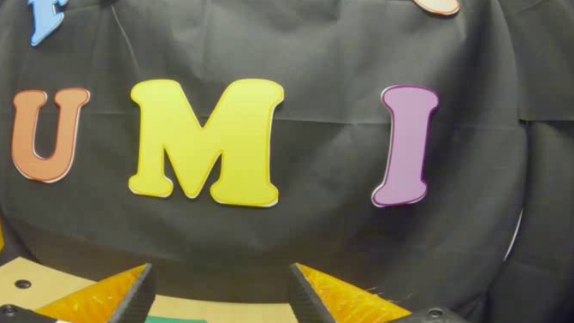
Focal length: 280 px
camera to the black cloth wall at (271, 48) distance pls 58.9 centimeters
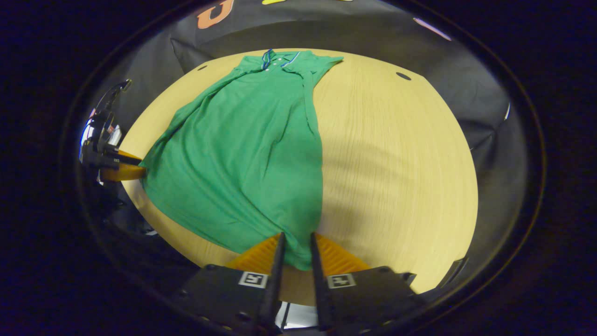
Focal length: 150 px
camera to the green shirt at (252, 154) distance pls 18.9 centimeters
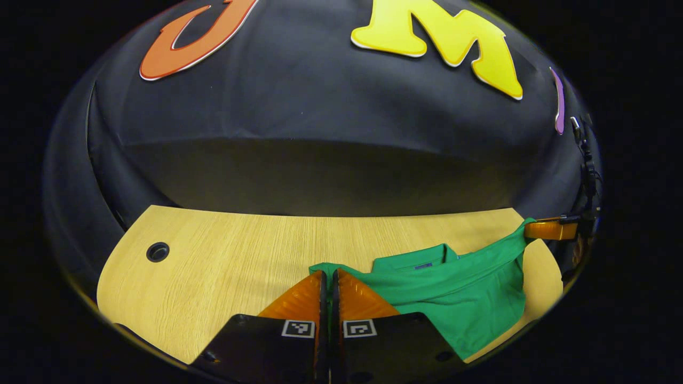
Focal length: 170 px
camera to the surface at (428, 300) distance pls 17.9 centimeters
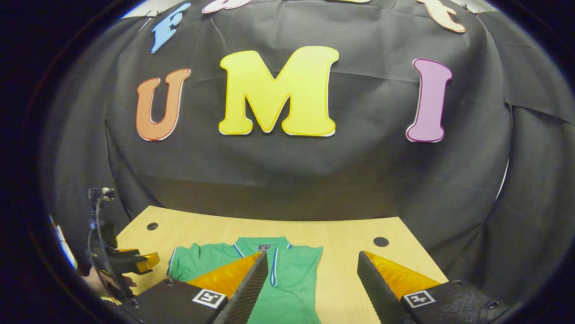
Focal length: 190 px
camera to the surface at (290, 226) distance pls 60.7 centimeters
